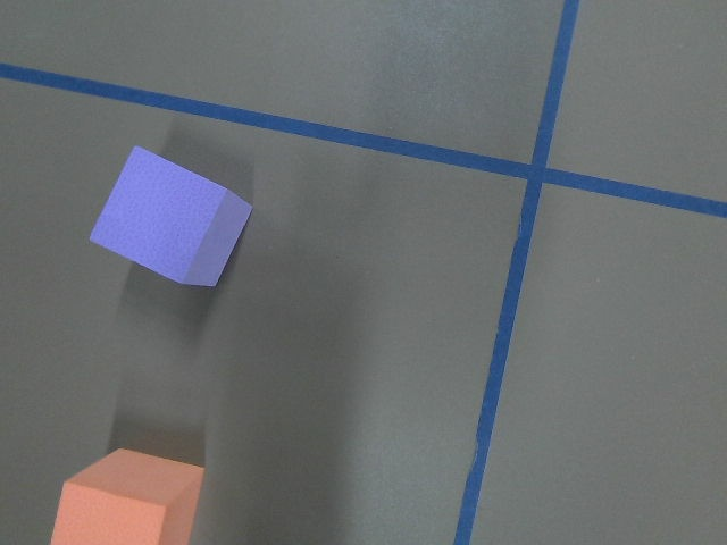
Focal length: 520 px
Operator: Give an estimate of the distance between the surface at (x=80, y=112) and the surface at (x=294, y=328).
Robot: ~21 cm
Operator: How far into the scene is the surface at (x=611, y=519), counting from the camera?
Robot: ~35 cm
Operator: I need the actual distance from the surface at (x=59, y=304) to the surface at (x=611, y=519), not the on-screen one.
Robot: ~40 cm
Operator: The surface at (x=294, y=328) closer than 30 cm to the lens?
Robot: Nope
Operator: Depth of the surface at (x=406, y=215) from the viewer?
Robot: ~36 cm
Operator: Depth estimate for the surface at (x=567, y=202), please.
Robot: ~36 cm
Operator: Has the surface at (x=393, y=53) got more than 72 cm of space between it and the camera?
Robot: Nope
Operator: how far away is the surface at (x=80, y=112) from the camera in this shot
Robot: ~37 cm
